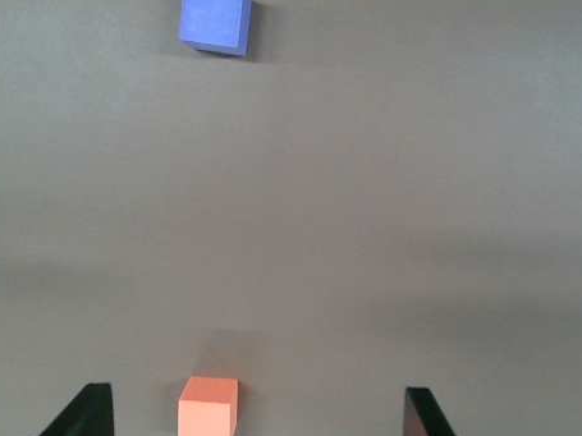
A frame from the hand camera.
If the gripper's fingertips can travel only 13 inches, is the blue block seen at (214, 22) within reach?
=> no
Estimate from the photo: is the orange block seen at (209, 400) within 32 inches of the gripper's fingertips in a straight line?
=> yes
